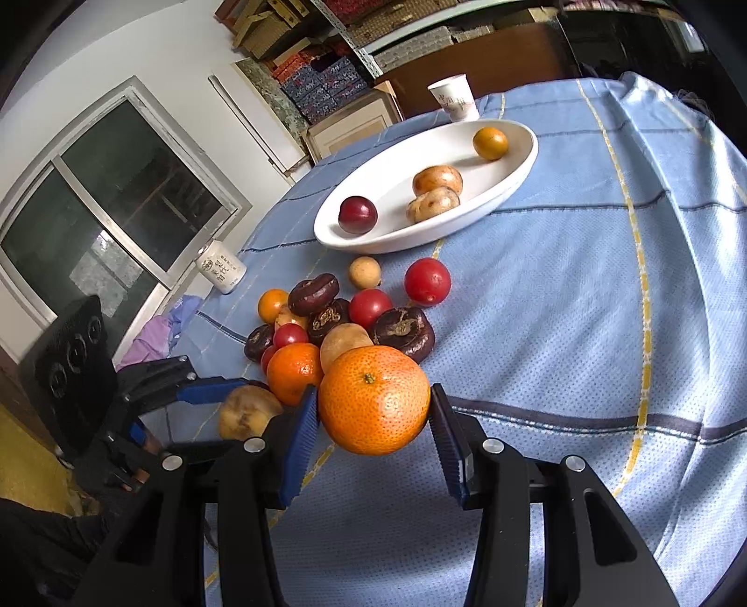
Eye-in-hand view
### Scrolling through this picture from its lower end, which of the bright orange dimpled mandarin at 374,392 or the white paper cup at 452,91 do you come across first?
the bright orange dimpled mandarin

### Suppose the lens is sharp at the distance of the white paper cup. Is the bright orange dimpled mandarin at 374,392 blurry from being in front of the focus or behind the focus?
in front of the focus

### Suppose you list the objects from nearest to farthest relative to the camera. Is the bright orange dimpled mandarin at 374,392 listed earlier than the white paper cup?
yes

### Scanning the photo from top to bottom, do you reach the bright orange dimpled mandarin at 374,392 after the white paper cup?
yes

